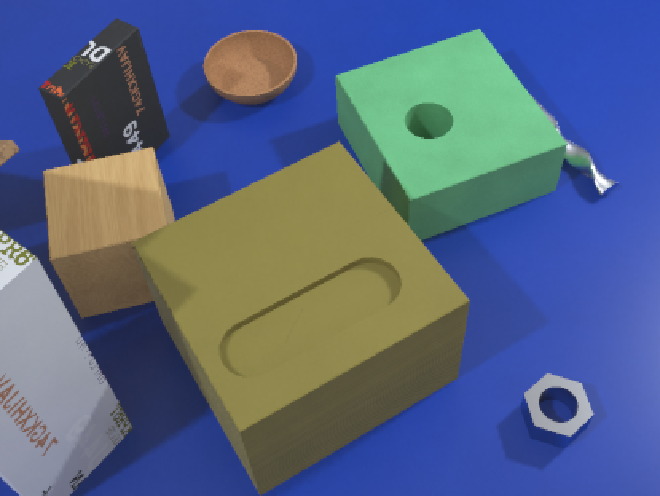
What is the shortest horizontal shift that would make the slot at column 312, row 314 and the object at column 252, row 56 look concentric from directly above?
20 cm

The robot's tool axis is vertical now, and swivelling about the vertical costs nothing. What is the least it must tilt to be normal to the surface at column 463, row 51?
0°

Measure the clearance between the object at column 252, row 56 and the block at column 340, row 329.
9 cm

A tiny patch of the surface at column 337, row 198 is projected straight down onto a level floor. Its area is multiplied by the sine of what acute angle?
90°

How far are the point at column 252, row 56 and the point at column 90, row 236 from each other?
18 cm

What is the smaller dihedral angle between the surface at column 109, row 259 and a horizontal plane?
90°

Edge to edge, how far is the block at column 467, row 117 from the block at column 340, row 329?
2 cm

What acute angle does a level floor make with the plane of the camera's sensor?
34°

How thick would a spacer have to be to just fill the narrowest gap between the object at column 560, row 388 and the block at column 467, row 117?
9 cm

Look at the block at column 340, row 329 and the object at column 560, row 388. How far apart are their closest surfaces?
3 cm

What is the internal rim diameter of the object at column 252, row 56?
5 cm

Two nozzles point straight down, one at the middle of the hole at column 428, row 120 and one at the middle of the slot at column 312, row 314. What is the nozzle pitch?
14 cm

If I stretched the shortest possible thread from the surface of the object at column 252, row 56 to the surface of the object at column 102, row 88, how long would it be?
3 cm

